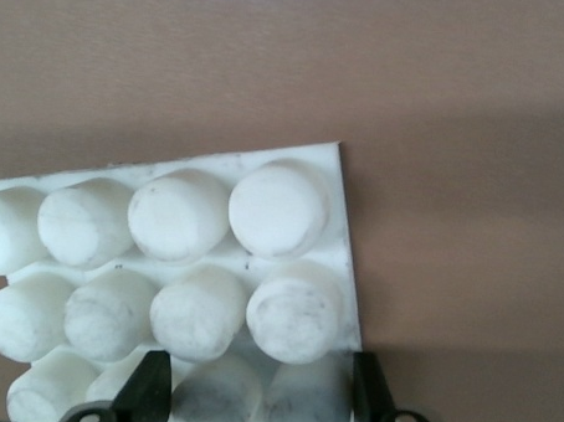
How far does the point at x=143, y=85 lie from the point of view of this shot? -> 15.4 cm
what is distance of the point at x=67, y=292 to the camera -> 17.0 cm
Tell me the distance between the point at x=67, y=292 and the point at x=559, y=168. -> 16.2 cm
